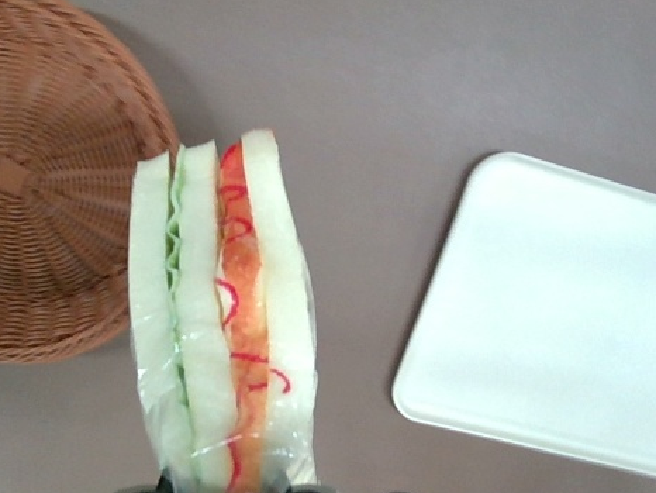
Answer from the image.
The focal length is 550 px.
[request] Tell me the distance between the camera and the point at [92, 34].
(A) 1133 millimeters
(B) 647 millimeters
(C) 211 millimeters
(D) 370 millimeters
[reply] D
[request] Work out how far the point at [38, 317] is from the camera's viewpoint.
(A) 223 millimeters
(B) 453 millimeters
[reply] B
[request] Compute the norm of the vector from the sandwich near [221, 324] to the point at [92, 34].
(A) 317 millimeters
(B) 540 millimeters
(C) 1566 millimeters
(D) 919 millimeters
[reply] A
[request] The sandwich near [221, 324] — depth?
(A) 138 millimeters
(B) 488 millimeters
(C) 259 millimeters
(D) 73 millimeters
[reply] A
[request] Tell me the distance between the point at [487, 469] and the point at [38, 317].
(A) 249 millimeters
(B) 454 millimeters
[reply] B
